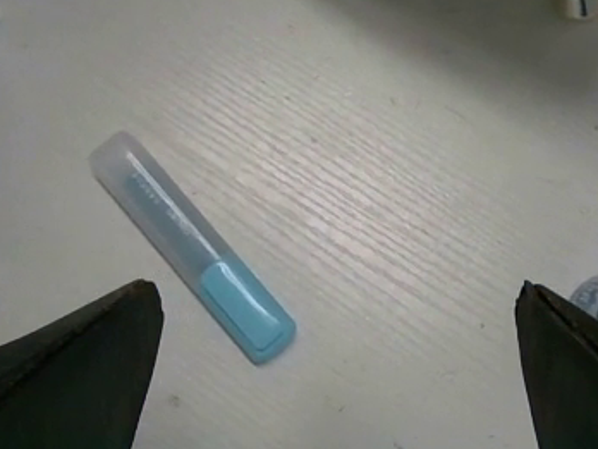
1. From where this photo was taken, how far away is the point at 394,339?
30.0 centimetres
2. Can you tell if the point at 78,184 is more than 50 centimetres away from the camera?
No
3. Checking: how far is the point at 299,155 from my camera right now?
31.5 centimetres
4. The point at 299,155 from the point at 78,184, distance?
10.0 centimetres
5. What's the camera depth reading for the point at 573,159?
31.5 centimetres
6. Find the distance between the point at 286,110 and the camera.
31.9 centimetres
